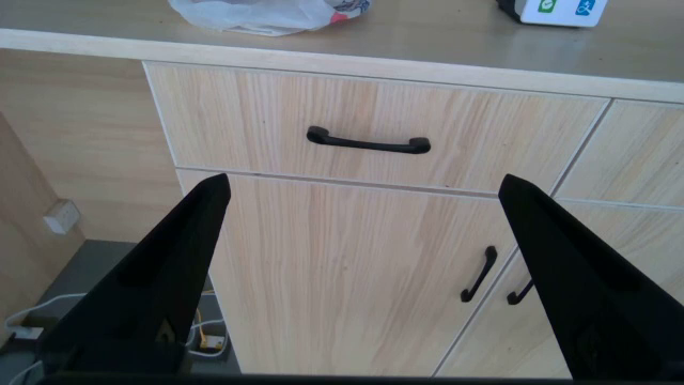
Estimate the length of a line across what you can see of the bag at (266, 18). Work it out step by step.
Physical size ≈ 16.4 cm
Edge pixels: (184, 18), (352, 18)
Size in the image = 352 − 184 = 168 px
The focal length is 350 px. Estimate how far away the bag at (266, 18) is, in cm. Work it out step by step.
Distance = focal length × physical size ÷ size in the image = 350 × 16.4 ÷ 168 = 34.2 cm
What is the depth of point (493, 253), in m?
0.48
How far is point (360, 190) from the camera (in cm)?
42.7
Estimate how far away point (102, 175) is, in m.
1.05
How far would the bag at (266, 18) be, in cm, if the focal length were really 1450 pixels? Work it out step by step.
Distance = focal length × physical size ÷ size in the image = 1450 × 16.4 ÷ 168 = 141.5 cm
